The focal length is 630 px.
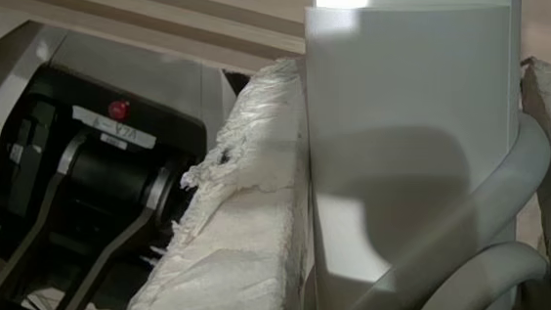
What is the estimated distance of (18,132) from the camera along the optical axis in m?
1.040

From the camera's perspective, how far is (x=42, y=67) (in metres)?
0.943

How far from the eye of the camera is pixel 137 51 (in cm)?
90.5

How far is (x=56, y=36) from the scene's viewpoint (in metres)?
0.925

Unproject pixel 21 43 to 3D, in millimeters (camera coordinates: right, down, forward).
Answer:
(-352, -160, 943)

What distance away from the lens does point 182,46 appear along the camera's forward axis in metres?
0.685

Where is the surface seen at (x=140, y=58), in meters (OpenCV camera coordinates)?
(-0.183, -0.136, 0.906)

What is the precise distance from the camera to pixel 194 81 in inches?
35.35

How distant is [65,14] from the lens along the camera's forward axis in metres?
0.720

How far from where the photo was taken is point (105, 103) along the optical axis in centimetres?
93.7

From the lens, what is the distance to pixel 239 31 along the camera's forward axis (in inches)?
30.11

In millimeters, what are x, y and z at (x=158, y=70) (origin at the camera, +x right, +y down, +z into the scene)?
(-158, -118, 905)
